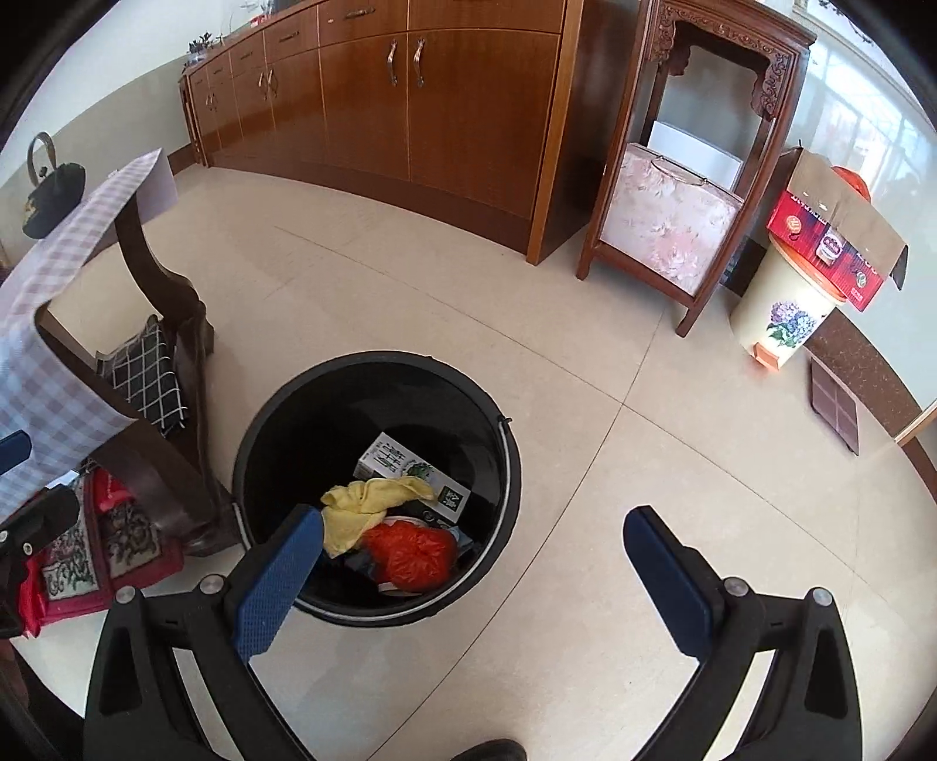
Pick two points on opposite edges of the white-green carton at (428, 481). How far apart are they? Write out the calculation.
Physical size ~ 12.9 cm
Edges: (365, 452), (467, 500)
Size in the image = sqrt((467 - 365)**2 + (500 - 452)**2) = 113 px
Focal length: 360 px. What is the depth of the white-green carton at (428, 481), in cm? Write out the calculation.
Depth = focal length * physical size / size in the image = 360 * 12.9 / 113 = 41.1 cm
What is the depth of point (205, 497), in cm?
35.8
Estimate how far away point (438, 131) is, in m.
0.675
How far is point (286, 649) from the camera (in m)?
0.359
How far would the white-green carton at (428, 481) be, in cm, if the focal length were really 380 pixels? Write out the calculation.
Depth = focal length * physical size / size in the image = 380 * 12.9 / 113 = 43.4 cm
